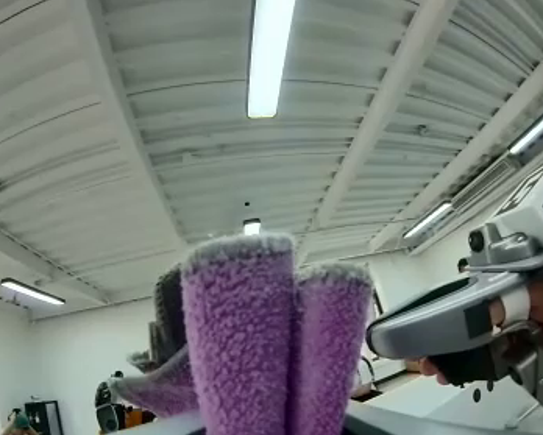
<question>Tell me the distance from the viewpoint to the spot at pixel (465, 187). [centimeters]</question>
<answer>342.7 cm.</answer>
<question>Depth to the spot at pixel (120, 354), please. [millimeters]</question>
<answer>The depth is 3364 mm.</answer>
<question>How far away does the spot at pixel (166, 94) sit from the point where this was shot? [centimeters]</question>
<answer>It's roughly 159.5 cm from the lens.</answer>
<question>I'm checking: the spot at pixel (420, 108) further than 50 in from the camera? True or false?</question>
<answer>true</answer>
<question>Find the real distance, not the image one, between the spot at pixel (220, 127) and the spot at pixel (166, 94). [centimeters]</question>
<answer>Around 50.6 cm, point to point.</answer>
